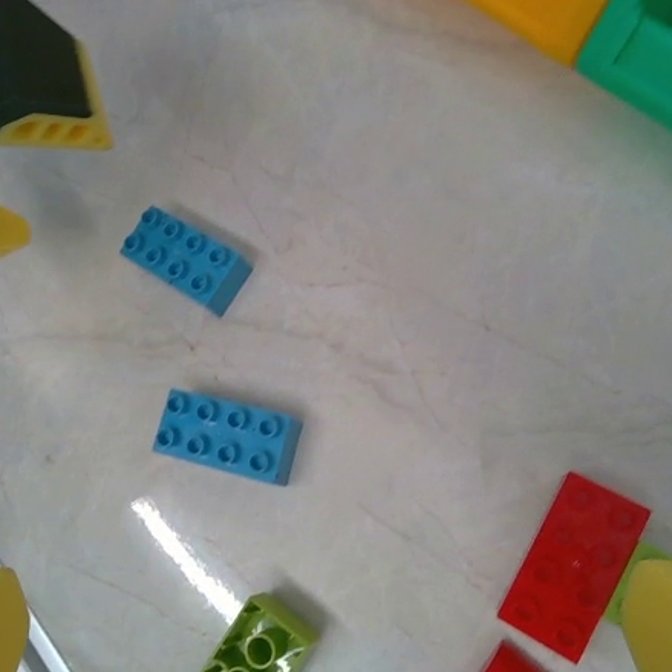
After a 90-degree clockwise rotation of the image, is the lime green brick at pixel (244,671) positioned above or below the long red brick at pixel (576,565)?
Answer: above
Were the lime green brick at pixel (244,671) and the long red brick at pixel (576,565) swapped, would the camera then see the long red brick at pixel (576,565) to the right or left of the lime green brick at pixel (244,671)?
Answer: left
Reading the image line by line, starting at the top like a page of text, which of the lime green brick at pixel (244,671) or the long red brick at pixel (576,565) comes earlier?
Answer: the long red brick
